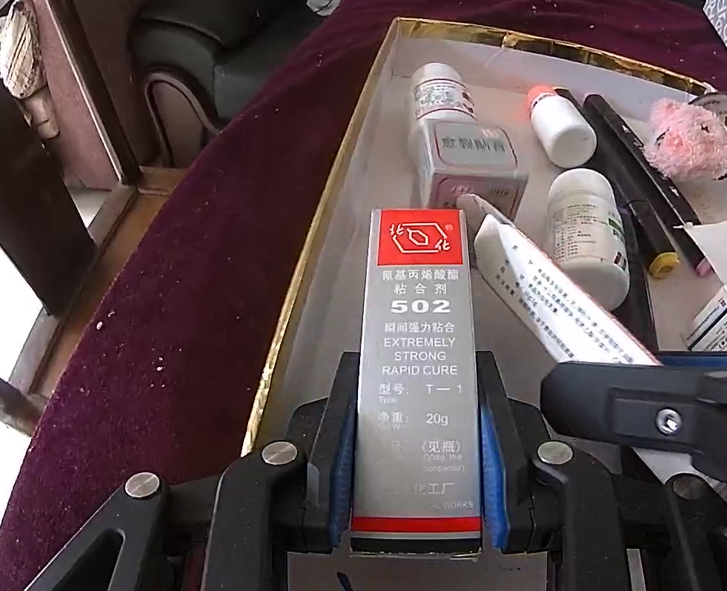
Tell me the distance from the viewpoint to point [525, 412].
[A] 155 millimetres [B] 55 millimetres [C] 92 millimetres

[C] 92 millimetres

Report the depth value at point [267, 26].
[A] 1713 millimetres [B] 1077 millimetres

[B] 1077 millimetres

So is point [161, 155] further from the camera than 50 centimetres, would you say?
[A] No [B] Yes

[B] Yes

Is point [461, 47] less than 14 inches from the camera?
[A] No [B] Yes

[B] Yes

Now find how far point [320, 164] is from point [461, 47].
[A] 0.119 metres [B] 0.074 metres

[A] 0.119 metres

